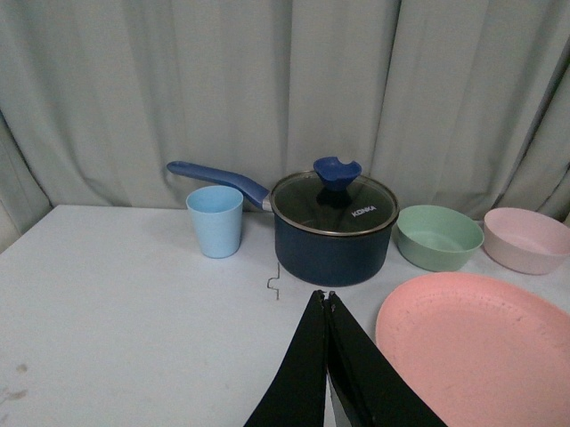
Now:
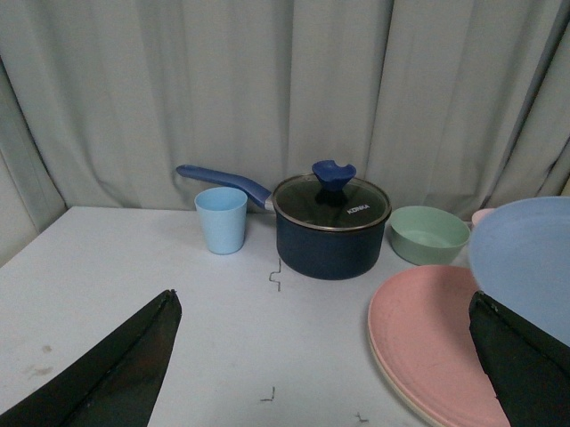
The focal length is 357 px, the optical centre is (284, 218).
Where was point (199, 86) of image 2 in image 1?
[190, 76]
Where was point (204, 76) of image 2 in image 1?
[195, 64]
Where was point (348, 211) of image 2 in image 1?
[353, 213]
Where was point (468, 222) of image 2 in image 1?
[480, 222]
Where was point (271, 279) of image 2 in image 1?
[269, 286]
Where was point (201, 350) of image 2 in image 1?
[192, 369]
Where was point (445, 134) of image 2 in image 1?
[458, 128]
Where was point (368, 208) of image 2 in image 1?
[374, 210]
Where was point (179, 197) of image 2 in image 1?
[171, 194]
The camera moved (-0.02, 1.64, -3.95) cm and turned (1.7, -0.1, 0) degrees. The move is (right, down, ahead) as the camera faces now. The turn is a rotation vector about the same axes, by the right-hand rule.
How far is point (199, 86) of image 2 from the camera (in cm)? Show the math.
Match in image 1: (190, 76)
Lens distortion: small
With the camera's turn undone = (190, 76) rotated by (-1.7, 0.1, 0) degrees = (192, 88)
Parallax in x = 192 − 199 = -7 px, too small to triangulate
Depth by eye ≈ 50.1 cm
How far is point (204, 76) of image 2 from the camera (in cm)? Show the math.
Match in image 1: (195, 64)
Lens distortion: small
With the camera's turn undone = (195, 64) rotated by (-1.7, 0.1, 0) degrees = (197, 76)
Parallax in x = 197 − 204 = -7 px, too small to triangulate
Depth by eye ≈ 49.3 cm
